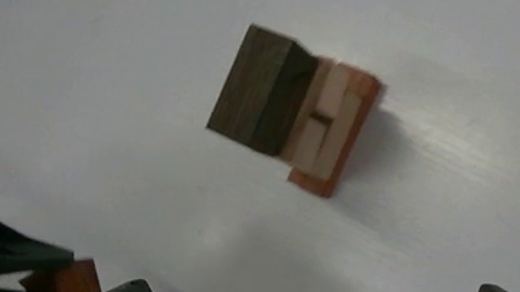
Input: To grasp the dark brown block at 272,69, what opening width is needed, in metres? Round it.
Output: 0.04 metres
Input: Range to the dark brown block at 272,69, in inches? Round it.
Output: 11 inches
